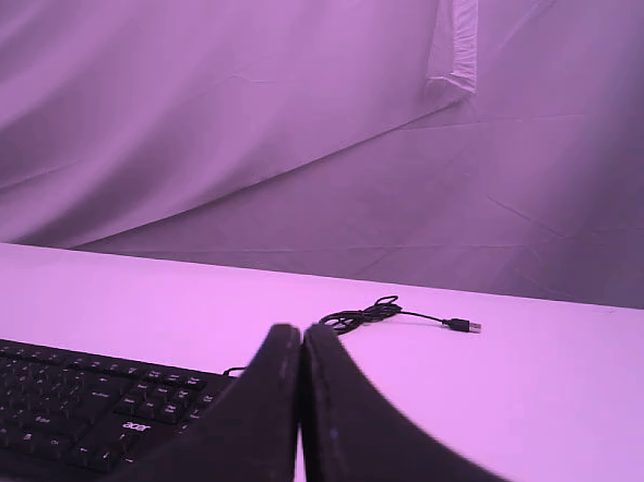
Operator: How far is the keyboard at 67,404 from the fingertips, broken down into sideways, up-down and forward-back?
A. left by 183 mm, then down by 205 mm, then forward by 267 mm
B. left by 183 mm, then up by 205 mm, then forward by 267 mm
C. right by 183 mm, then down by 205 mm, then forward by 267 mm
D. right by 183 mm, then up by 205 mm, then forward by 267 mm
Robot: A
